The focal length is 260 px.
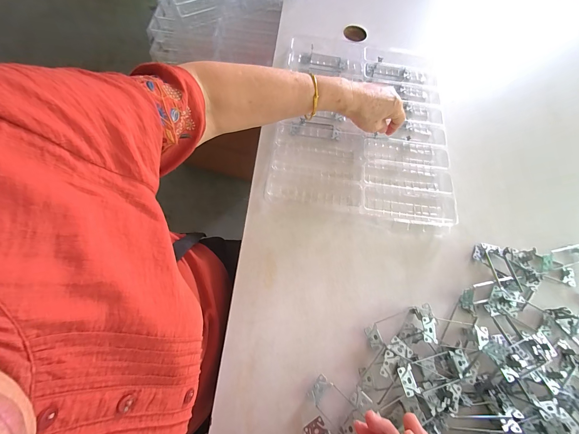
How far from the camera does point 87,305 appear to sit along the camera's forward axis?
0.627 ft

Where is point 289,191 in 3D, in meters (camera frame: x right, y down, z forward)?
(0.000, -0.046, 0.472)

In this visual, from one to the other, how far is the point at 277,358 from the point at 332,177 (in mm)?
317

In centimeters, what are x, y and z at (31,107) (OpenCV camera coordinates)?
(-16.9, -7.2, 16.9)

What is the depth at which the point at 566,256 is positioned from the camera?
46.0 cm

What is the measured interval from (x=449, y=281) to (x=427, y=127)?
1.023ft

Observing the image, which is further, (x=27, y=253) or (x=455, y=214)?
(x=455, y=214)

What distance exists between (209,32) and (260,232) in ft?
1.93

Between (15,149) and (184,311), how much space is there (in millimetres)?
176

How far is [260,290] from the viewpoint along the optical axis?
413mm

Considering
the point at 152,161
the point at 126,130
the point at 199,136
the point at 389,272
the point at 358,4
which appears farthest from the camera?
the point at 358,4

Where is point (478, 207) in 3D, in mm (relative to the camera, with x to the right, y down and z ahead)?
(364, -19, 496)

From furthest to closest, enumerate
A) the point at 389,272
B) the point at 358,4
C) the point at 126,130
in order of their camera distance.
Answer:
the point at 358,4, the point at 389,272, the point at 126,130

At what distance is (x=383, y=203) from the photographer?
0.48 meters

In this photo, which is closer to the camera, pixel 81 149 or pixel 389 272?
pixel 81 149

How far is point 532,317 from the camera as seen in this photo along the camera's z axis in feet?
1.36

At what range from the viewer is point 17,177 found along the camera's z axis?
0.16 meters

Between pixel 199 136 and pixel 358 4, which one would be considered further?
pixel 358 4

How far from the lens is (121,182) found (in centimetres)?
22.9

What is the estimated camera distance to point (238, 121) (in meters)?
0.38

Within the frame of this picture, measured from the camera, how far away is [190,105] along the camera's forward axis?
29.6 cm

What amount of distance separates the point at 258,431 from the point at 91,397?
24.1 centimetres

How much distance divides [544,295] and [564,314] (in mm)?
52
